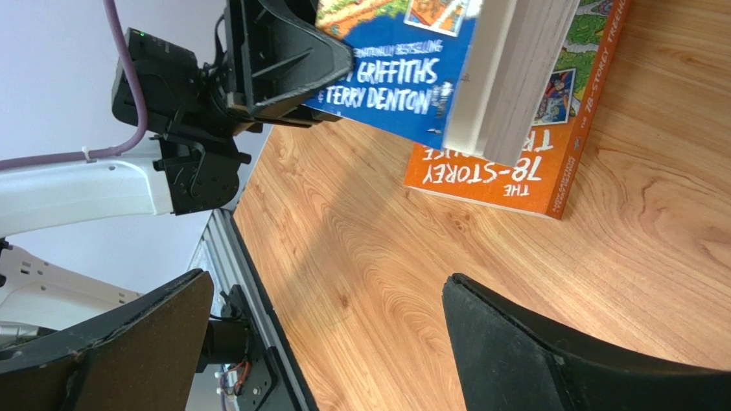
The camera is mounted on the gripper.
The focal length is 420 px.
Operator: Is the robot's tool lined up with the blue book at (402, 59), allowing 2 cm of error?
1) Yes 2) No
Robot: 2) No
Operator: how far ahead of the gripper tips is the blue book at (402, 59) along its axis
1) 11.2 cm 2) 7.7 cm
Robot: 1) 11.2 cm
